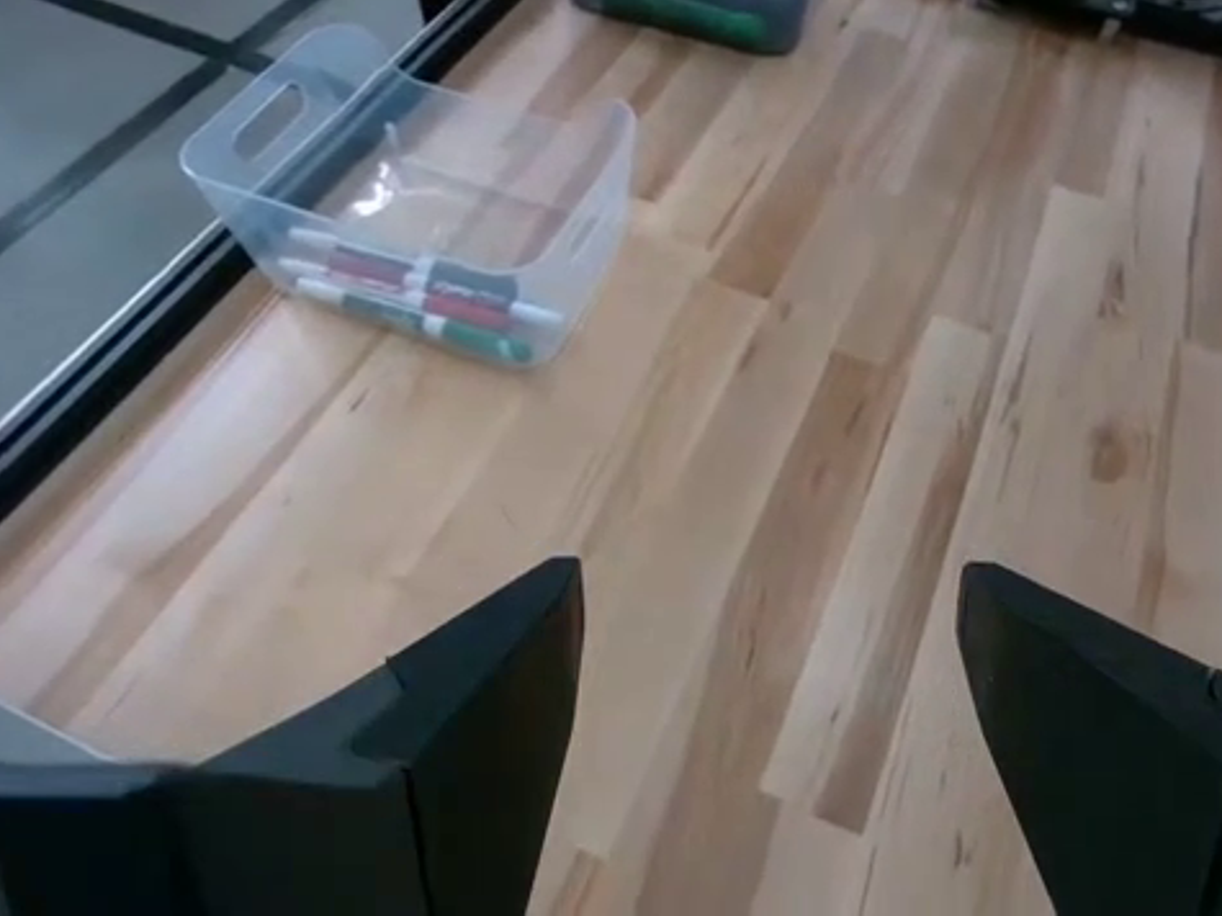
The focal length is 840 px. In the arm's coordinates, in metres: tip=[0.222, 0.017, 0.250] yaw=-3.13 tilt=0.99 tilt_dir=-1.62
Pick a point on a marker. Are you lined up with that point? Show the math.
Marker: pixel (474, 338)
Spot straight below the gripper: (680, 911)
Error right in the picture ≈ -0.115 m
Error up in the picture ≈ 0.263 m
Picture right, in the arm's axes = (cos(yaw), sin(yaw)) = (cos(-3.13), sin(-3.13)) = (-1.000, -0.012)
Picture up, in the arm's axes = (-sin(yaw), cos(yaw)) = (0.012, -1.000)
Move = error right · picture right + error up · picture up = -0.115 · (-1.000, -0.012) + 0.263 · (0.012, -1.000) = (0.118, -0.262) m
Goal = tip + move = (0.222, 0.017) + (0.118, -0.262) = (0.340, -0.245) m
Distance to move = √(0.118² + (-0.262)²) = 0.287 m
Lined up (within 0.02 m)? 0.287 ≥ 0.02, so no
